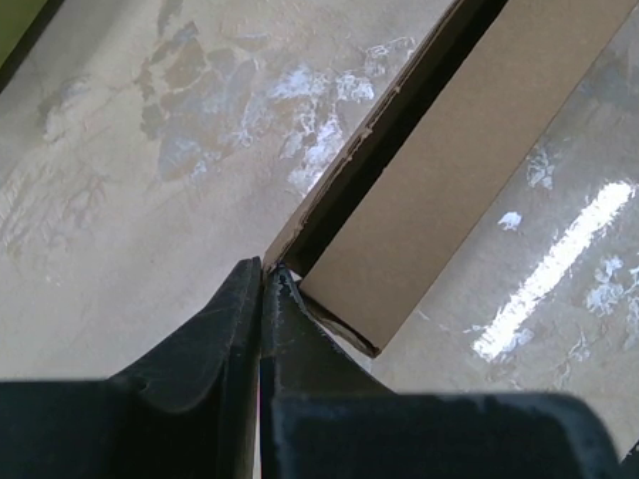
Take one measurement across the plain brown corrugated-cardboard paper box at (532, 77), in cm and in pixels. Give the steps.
True size ≈ 2.8 cm
Edge pixels: (481, 40), (563, 100)
Size in pixels = √((563 − 481)² + (100 − 40)²) = 102 px
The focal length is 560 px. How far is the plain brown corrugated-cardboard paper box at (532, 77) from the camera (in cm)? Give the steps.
Distance = focal length × true size ÷ size in pixels = 560 × 2.8 ÷ 102 = 15.4 cm
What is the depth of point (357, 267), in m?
0.15
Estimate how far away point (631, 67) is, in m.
0.28
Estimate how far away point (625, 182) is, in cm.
27.0
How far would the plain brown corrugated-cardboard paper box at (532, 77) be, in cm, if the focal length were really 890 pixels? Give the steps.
Distance = focal length × true size ÷ size in pixels = 890 × 2.8 ÷ 102 = 24.4 cm
